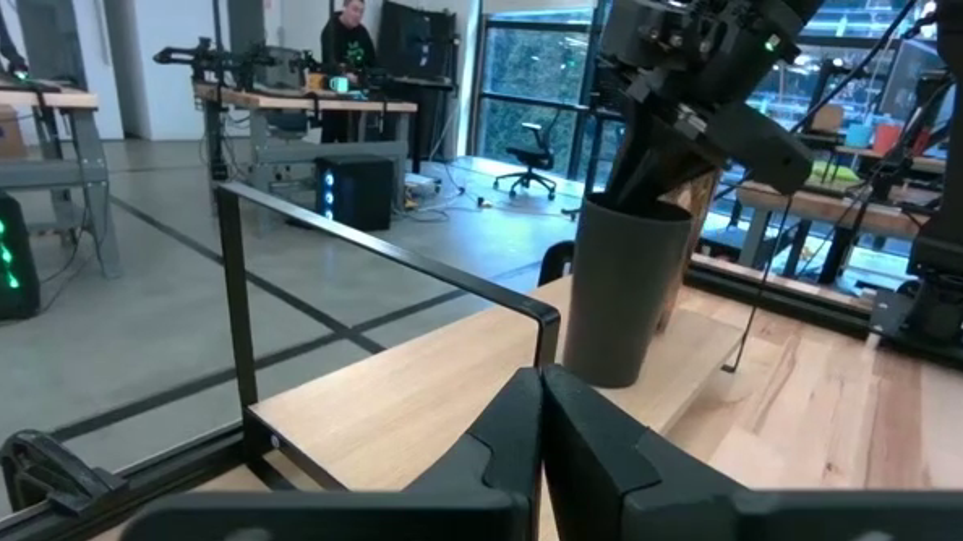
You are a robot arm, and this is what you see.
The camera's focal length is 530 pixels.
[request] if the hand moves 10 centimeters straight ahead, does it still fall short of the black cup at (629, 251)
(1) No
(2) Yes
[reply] 2
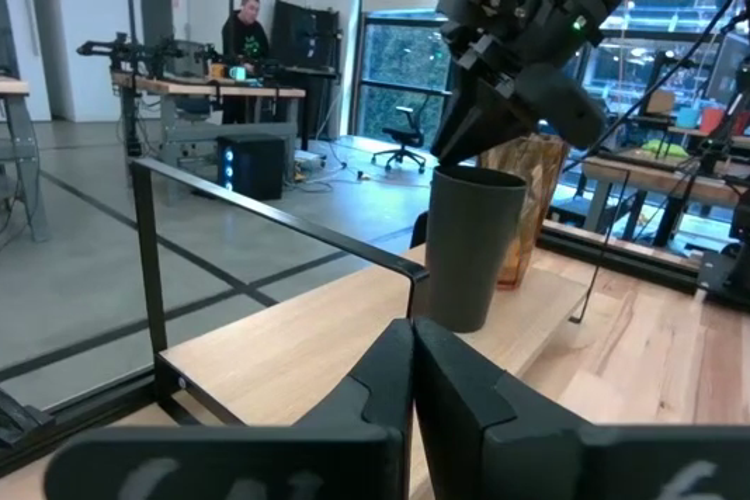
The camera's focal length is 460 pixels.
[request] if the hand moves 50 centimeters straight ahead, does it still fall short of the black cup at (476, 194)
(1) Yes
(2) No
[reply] 2
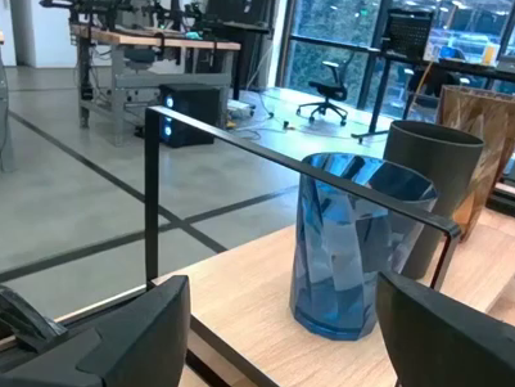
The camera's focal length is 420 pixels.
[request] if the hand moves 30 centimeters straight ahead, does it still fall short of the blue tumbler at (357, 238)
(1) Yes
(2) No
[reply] 2
